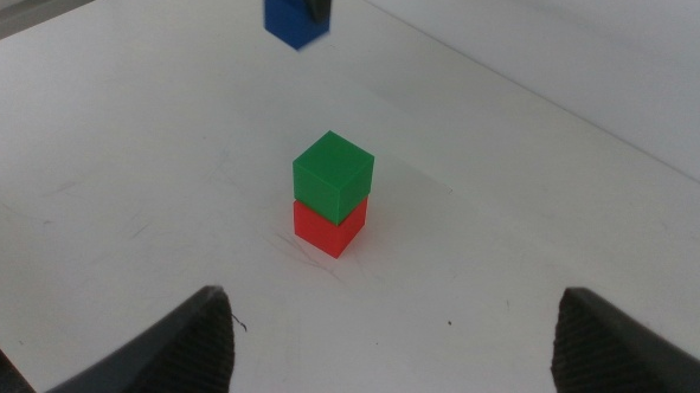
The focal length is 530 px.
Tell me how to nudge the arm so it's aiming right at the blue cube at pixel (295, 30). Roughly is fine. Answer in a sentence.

The move is 8cm left and 3cm up.

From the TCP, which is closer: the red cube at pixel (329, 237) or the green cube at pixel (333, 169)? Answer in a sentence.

Pretty sure it's the green cube.

